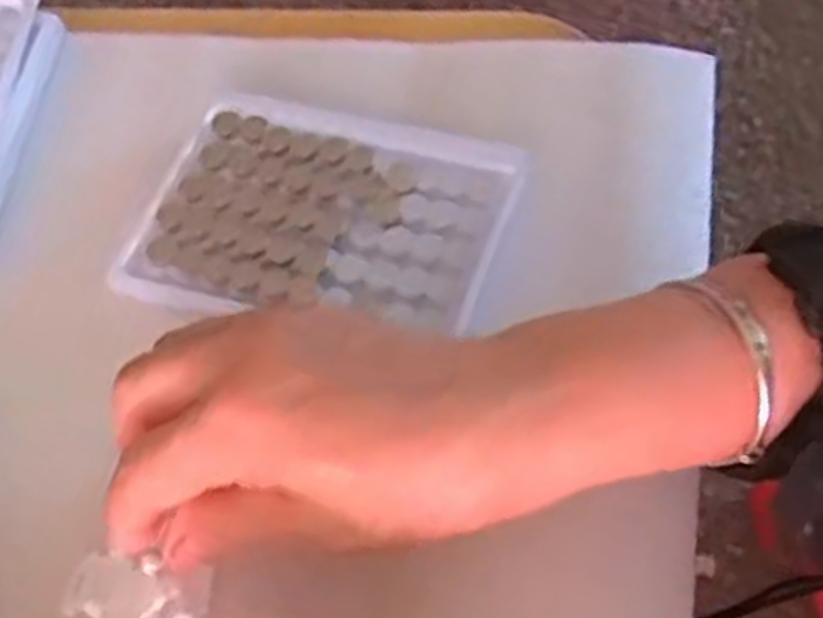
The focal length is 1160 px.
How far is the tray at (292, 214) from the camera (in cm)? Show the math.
Endpoints: (152, 198), (491, 262)
Real size ≈ 12.4 cm
Size in the image = sqrt((491 - 152)^2 + (262 - 198)^2) = 345 px
Distance from the camera = focal length * real size / size in the image = 1160 * 12.4 / 345 = 41.7 cm
